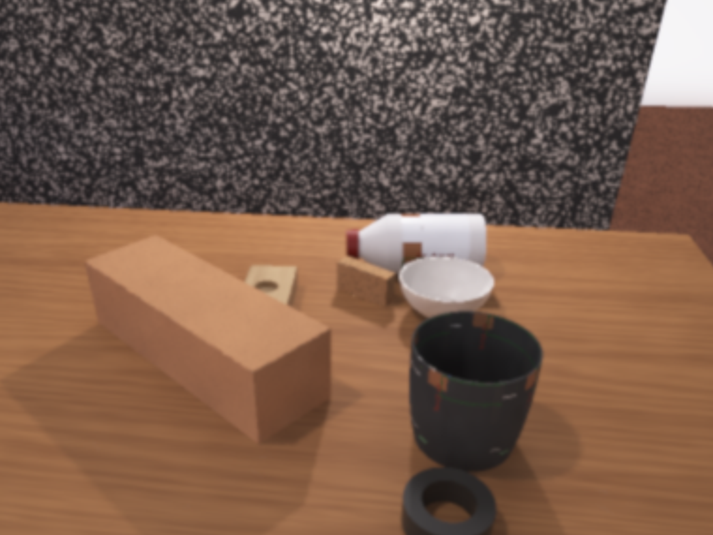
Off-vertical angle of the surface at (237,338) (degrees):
90
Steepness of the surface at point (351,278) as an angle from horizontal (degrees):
89
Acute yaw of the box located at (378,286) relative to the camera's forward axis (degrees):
54
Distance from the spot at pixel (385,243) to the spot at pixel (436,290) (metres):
0.065
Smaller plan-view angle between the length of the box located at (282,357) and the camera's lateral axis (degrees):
42
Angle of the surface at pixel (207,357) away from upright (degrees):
0
